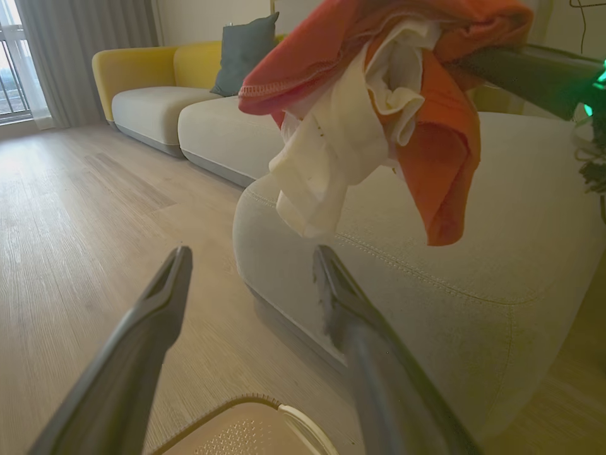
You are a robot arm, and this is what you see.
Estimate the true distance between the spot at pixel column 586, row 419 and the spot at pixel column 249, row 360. 64.4 centimetres
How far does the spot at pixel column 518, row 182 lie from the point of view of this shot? 57.1 centimetres
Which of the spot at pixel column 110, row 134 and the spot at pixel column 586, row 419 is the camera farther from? the spot at pixel column 110, row 134
